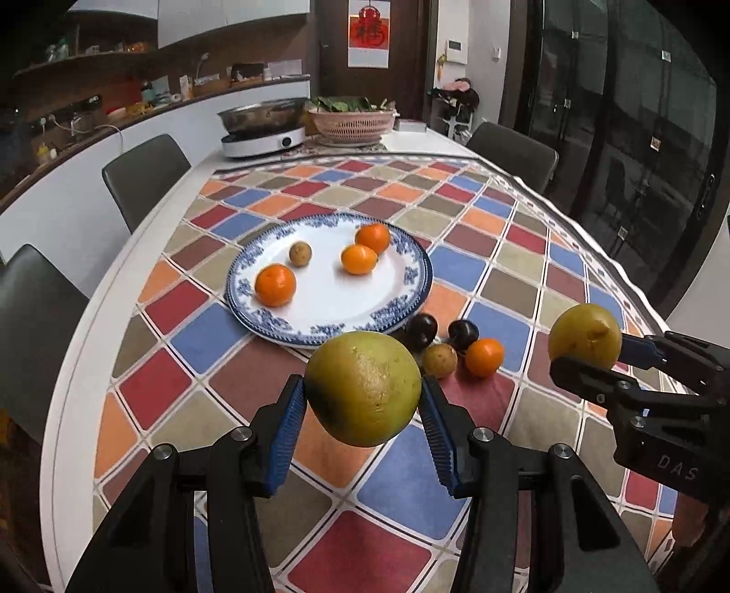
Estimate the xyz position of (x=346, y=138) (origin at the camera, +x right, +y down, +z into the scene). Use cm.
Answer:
(-4.2, -45.8, 64.7)

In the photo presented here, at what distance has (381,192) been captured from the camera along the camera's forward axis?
0.455 m

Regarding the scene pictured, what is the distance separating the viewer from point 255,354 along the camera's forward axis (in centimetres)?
22.9

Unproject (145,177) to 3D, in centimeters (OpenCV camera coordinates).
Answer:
(-64.5, -39.7, 57.9)

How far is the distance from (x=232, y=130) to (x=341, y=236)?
576mm

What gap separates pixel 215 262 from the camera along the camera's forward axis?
1.041ft

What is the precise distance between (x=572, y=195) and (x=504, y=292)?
1492 millimetres

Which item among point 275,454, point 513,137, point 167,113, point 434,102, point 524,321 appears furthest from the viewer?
point 434,102

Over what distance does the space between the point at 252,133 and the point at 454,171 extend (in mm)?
531

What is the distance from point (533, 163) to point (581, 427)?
70.9 cm

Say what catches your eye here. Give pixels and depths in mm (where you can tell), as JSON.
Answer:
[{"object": "steel pan", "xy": [262, 116], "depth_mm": 554}, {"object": "blue-rimmed plate", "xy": [320, 336]}, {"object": "orange", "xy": [485, 357], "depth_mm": 202}, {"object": "small brown fruit", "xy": [300, 253], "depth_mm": 290}, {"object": "large yellow-green citrus", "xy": [365, 379], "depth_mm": 88}]

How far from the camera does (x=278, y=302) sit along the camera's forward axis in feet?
0.822

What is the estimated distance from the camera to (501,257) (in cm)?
33.5

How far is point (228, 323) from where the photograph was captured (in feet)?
0.824

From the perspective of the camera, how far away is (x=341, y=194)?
447 mm

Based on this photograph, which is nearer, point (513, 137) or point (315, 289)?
point (315, 289)

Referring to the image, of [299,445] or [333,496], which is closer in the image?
[333,496]

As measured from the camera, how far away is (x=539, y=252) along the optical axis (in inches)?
13.86
